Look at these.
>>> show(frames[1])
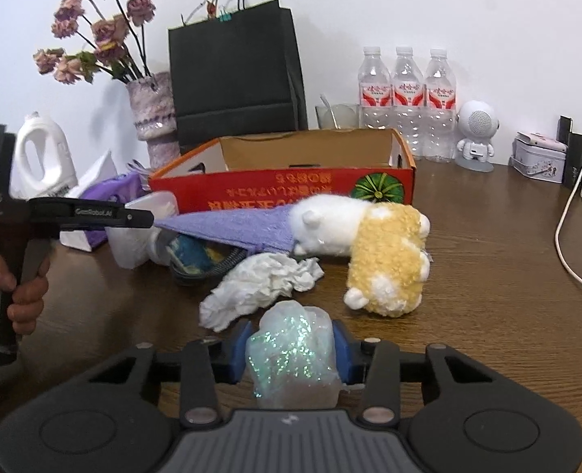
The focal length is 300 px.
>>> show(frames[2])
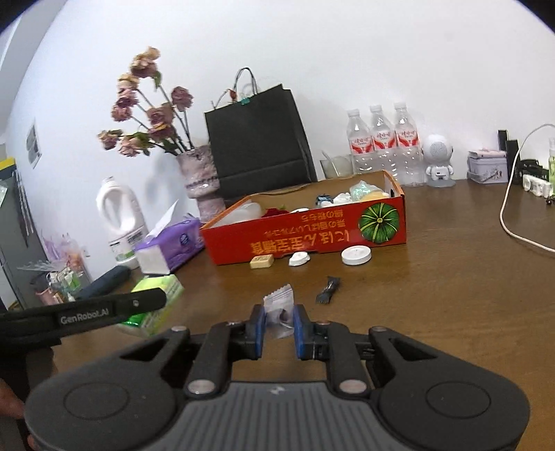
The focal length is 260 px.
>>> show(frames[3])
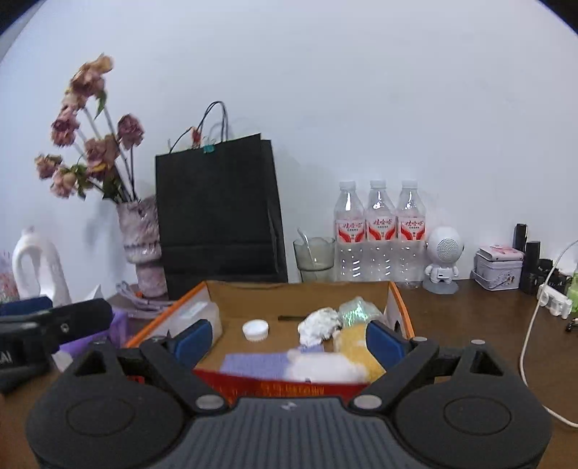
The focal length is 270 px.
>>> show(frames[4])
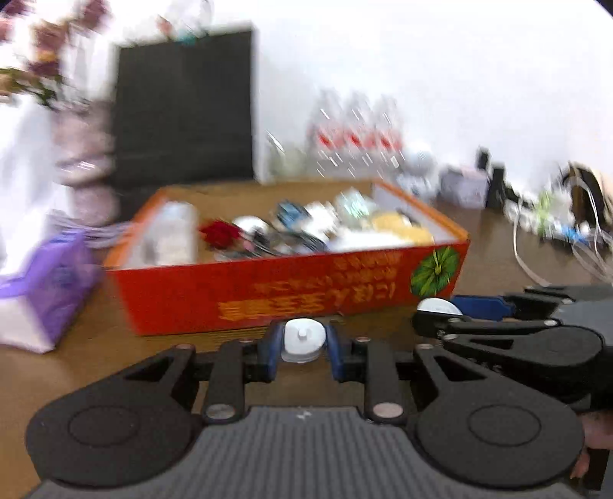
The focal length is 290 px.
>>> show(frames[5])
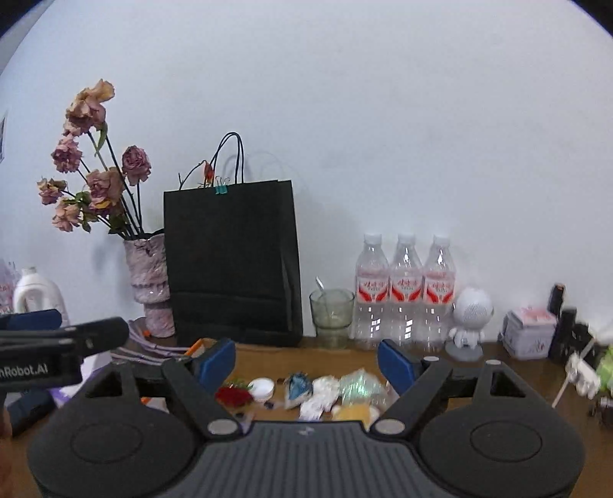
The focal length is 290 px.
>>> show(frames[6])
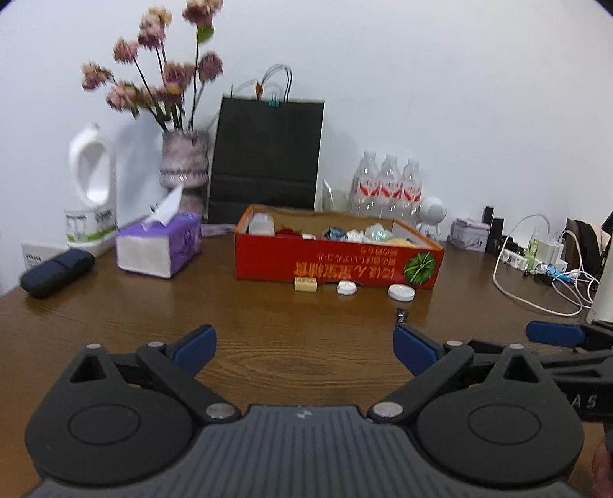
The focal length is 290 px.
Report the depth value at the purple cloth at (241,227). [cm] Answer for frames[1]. 28
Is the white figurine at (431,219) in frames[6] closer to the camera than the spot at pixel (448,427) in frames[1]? nope
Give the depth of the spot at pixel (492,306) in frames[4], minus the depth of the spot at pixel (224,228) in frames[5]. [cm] -30
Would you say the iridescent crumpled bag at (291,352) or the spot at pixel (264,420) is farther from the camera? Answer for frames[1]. iridescent crumpled bag at (291,352)
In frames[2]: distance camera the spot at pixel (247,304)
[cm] 32
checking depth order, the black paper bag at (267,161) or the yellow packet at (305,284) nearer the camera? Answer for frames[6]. yellow packet
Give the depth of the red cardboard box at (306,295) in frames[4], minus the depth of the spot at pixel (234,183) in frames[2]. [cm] -46
